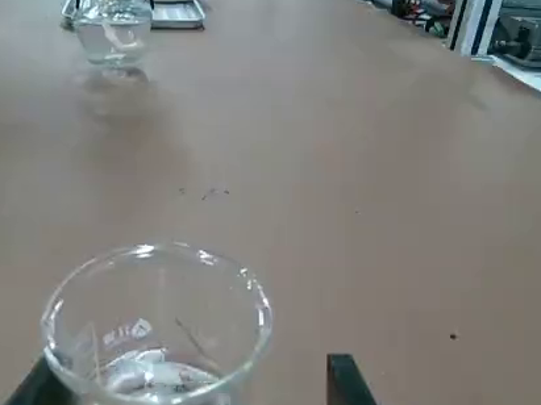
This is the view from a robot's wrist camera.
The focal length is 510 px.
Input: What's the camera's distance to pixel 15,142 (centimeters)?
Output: 35.7 centimeters
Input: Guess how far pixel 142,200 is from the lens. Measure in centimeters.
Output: 30.8 centimeters
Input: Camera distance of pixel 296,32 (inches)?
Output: 28.9 inches
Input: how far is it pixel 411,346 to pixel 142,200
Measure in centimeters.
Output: 17.2 centimeters
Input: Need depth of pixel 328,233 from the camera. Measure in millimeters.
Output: 300 millimeters
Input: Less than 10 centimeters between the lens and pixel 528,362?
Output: No
